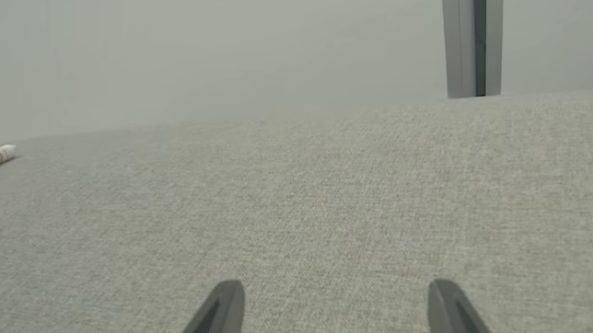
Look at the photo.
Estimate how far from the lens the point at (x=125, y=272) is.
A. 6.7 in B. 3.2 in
A
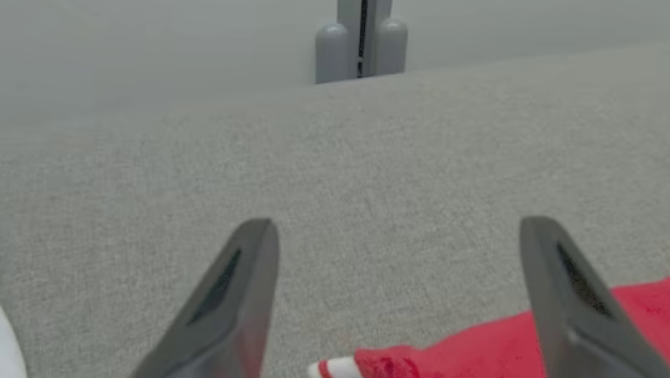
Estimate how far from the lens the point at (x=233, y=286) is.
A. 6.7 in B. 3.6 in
B
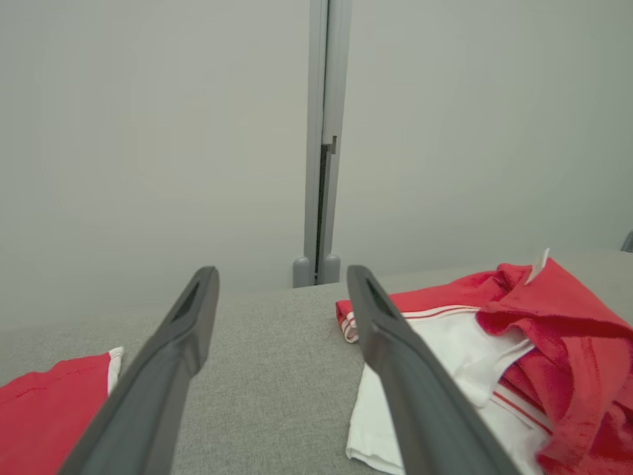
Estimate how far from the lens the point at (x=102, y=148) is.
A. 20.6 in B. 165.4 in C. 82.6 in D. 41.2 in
A
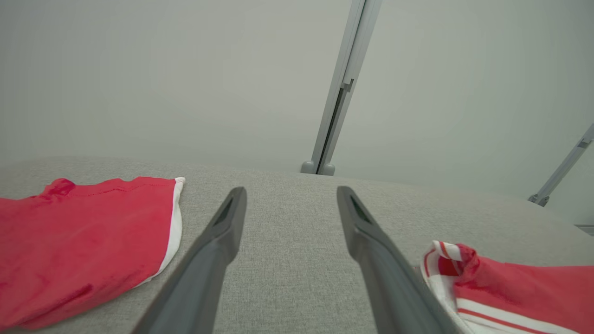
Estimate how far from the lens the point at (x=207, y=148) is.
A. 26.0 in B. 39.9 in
A
